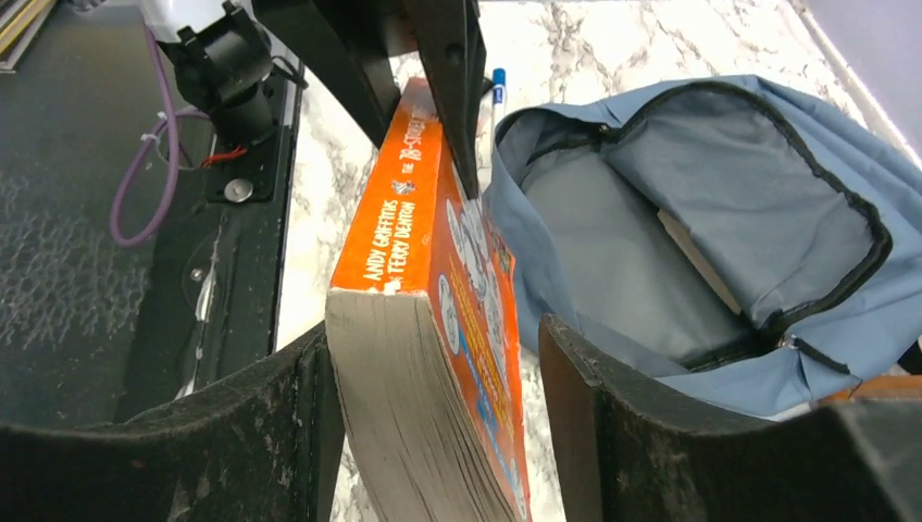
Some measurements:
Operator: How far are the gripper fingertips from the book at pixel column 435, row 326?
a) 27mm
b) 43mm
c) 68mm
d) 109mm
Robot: b
